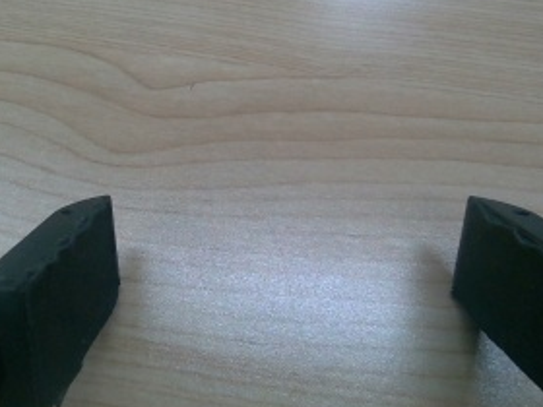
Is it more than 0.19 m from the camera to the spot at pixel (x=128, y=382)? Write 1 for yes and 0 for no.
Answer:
0
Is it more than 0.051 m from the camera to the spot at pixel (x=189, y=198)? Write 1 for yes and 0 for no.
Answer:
1
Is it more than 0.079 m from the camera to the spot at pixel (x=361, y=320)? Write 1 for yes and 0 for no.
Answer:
1
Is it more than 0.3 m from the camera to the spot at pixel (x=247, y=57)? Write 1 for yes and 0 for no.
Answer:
0
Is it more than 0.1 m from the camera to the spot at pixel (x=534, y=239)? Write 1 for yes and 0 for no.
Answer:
0
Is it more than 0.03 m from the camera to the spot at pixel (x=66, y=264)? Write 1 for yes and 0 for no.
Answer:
1
